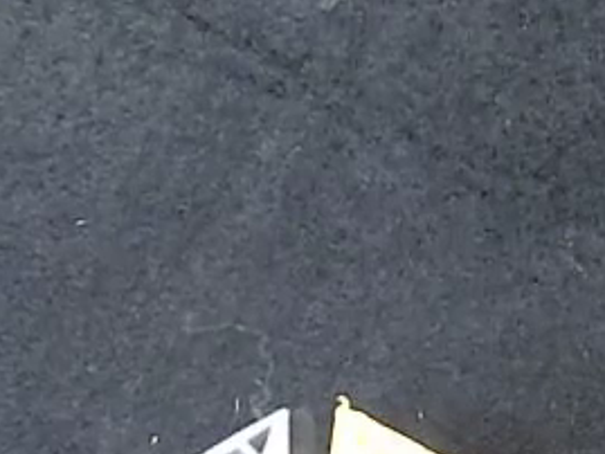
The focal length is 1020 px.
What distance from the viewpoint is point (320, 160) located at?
18.7 centimetres

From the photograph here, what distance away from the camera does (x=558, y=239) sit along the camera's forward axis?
0.605 ft

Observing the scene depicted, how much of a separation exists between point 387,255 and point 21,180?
6.5 centimetres

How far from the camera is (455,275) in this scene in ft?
0.60

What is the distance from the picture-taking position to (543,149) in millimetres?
190

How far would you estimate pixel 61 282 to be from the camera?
6.99 inches

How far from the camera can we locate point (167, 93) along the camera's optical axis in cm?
18.9

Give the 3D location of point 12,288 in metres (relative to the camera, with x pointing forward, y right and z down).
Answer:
(0.177, -0.049, 0.011)

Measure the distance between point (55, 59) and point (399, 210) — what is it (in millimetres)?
68

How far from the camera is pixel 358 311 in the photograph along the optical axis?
17.9 centimetres

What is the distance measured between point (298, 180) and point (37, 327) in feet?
0.17

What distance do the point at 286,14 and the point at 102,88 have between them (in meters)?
0.04

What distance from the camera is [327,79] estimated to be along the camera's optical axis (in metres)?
0.19

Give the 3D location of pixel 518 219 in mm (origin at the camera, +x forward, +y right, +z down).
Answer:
(185, 40, -1)

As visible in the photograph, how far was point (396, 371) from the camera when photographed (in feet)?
0.58

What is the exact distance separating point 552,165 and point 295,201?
0.05m

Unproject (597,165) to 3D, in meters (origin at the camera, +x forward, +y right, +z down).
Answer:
(0.189, 0.055, -0.012)

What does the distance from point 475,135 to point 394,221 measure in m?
0.02
